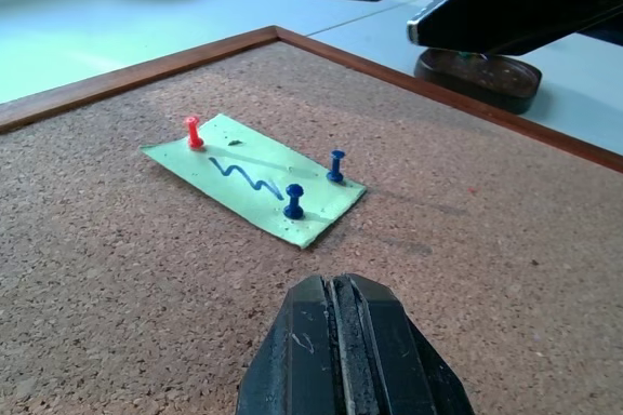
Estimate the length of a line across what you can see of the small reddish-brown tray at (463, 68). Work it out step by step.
Physical size ≈ 8.8 cm
Edge pixels: (422, 53), (535, 94)
Size in the image = √((535 - 422)² + (94 - 53)²) = 120 px
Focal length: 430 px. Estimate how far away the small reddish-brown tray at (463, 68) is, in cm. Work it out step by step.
Distance = focal length × physical size / size in the image = 430 × 8.8 / 120 = 31.5 cm
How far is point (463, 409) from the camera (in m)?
0.063
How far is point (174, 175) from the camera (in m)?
0.173
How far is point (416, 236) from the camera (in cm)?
16.8
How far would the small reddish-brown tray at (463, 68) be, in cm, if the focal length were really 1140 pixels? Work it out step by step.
Distance = focal length × physical size / size in the image = 1140 × 8.8 / 120 = 83.6 cm
